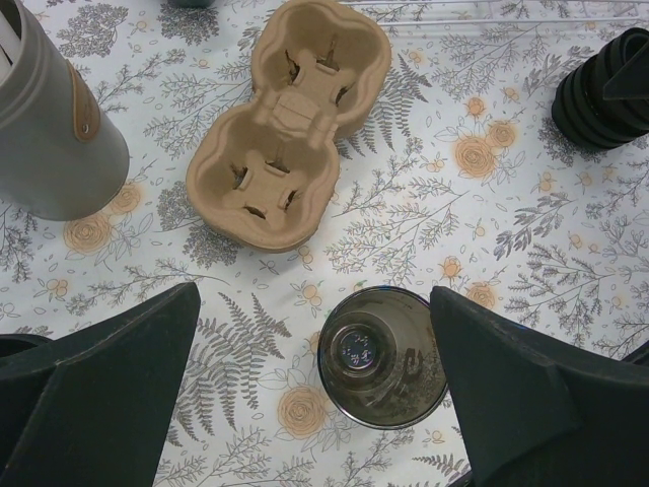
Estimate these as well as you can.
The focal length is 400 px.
### What's the camera depth reading for point (x=165, y=217), in cm?
roughly 34.9 cm

### Depth check: is point (x=247, y=395) in front of point (x=623, y=265) from the camera's point of view? Write 1 for yes and 0 for no.
1

### How far is it from point (x=165, y=217) over to point (x=204, y=27), in cm?
roughly 19.9 cm

